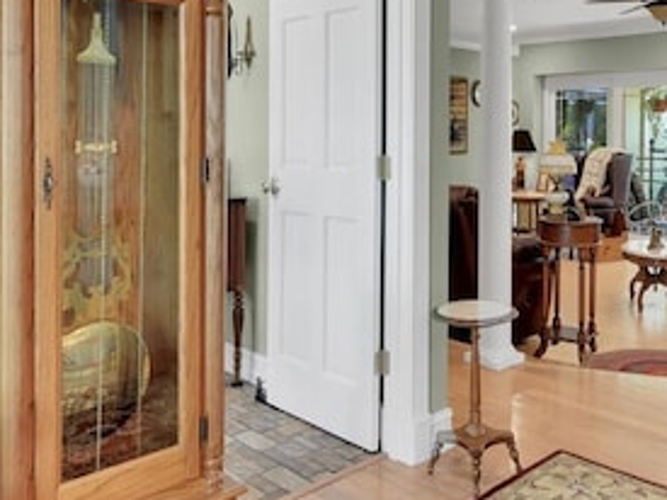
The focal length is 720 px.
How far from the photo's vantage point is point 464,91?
28.3 ft

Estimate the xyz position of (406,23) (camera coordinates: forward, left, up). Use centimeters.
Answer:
(263, -28, 86)

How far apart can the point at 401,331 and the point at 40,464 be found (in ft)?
4.69

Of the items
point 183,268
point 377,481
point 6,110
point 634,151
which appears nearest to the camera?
point 6,110

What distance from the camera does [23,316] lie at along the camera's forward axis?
1.63m

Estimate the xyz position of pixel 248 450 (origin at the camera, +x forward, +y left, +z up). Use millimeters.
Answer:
(3103, 301, -763)

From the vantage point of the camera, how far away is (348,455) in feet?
9.80

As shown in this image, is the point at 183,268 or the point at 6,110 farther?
the point at 183,268

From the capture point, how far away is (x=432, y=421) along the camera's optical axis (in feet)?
9.63

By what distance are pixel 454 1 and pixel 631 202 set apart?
3467mm

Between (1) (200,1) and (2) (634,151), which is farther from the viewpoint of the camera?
(2) (634,151)

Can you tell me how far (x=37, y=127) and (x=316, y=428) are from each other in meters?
2.01

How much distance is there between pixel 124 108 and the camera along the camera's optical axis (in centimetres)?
178

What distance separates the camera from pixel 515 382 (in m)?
3.70

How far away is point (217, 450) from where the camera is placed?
195 centimetres

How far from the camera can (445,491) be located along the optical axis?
2.65m

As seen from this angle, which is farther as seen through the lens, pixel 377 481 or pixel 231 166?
pixel 231 166

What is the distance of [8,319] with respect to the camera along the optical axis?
1.62m

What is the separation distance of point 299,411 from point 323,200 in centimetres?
94

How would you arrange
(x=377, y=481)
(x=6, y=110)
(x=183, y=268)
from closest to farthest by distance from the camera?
(x=6, y=110) < (x=183, y=268) < (x=377, y=481)

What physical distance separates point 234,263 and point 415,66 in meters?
1.47

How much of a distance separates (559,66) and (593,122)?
2.91 ft

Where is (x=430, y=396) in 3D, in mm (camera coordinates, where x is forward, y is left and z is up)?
(2950, -403, -566)
